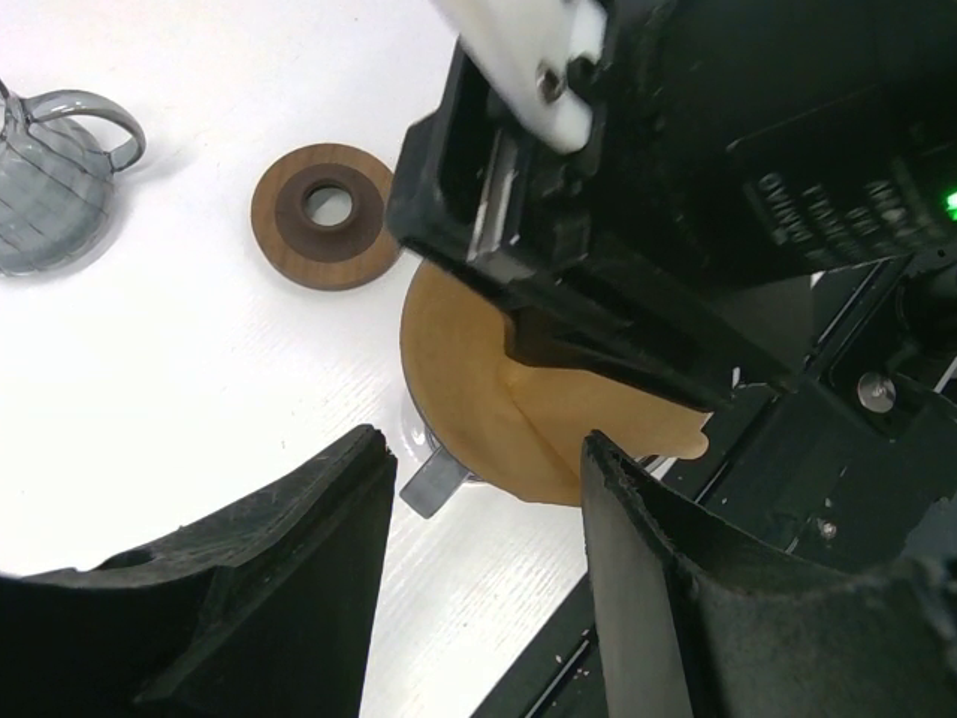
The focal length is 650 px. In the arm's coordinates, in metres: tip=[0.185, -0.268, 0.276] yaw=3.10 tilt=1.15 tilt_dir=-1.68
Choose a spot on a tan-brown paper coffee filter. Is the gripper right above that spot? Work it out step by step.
Tan-brown paper coffee filter: at (510, 412)
Spot straight below the gripper: (465, 459)
Offset right in the image ≈ 0.013 m
Offset up in the image ≈ 0.015 m
Image right, in the arm's axes = (cos(yaw), sin(yaw)) = (cos(3.10), sin(3.10)) = (-0.999, 0.042)
Image up, in the arm's axes = (-sin(yaw), cos(yaw)) = (-0.042, -0.999)
Move = offset right × image right + offset up × image up = 0.013 × (-0.999, 0.042) + 0.015 × (-0.042, -0.999) = (-0.014, -0.014) m
Target = tip + move = (0.185, -0.268) + (-0.014, -0.014) = (0.171, -0.282) m
Distance to move = √((-0.014)² + (-0.014)²) = 0.01980 m
Lined up (within 0.02 m)? 0.01980 < 0.02, so yes
